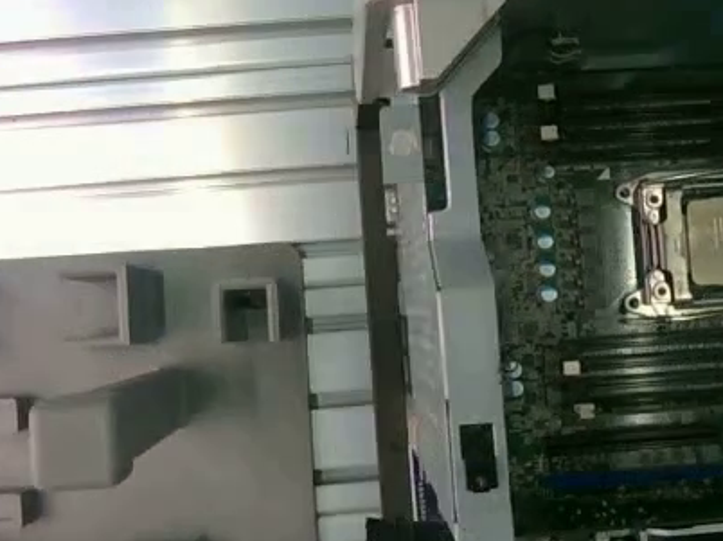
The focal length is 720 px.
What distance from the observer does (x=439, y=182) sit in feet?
0.736

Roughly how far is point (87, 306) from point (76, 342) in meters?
0.019

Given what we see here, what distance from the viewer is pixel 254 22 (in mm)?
379

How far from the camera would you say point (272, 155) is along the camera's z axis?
0.376 metres

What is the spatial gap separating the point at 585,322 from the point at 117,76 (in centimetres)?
27.4

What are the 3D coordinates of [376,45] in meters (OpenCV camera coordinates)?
(0.005, -0.080, 0.254)

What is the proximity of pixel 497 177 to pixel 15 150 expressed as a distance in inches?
9.91

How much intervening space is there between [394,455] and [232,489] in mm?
84

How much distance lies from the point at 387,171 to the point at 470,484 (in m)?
0.097

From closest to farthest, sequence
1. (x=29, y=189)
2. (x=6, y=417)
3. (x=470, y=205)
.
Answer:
(x=470, y=205) → (x=6, y=417) → (x=29, y=189)

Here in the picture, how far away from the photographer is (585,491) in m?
0.345

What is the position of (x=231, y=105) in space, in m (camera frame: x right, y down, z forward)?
(-0.069, -0.087, 0.377)

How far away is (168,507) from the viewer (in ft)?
1.178

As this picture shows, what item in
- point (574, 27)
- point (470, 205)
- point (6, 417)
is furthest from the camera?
point (6, 417)

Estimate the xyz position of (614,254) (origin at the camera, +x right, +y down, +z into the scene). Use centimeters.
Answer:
(12.8, -0.8, 35.9)

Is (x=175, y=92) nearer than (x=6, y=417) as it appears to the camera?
No

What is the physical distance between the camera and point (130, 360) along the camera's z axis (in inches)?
14.26

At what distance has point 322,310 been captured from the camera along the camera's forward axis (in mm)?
372

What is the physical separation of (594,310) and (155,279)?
0.222m

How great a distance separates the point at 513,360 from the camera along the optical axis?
14.01 inches

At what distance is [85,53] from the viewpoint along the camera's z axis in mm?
377

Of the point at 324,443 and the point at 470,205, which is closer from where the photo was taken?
the point at 470,205

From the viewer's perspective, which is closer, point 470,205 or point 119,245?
point 470,205
